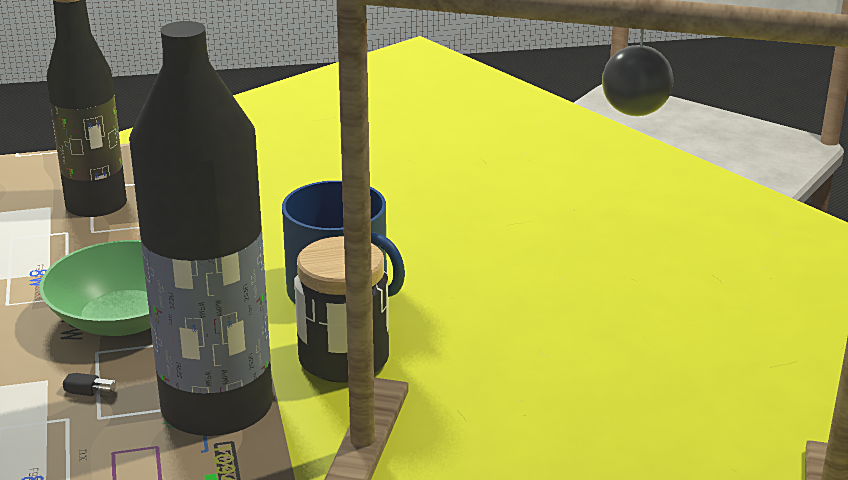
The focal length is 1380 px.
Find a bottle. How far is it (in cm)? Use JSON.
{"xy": [202, 243], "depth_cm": 96.7}
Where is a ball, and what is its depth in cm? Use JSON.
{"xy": [637, 80], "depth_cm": 81.6}
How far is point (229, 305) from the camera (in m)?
0.999
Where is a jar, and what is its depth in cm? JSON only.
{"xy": [329, 309], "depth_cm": 107.0}
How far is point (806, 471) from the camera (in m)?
1.002
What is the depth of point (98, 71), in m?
1.286
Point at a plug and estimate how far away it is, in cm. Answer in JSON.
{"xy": [88, 385], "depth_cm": 108.8}
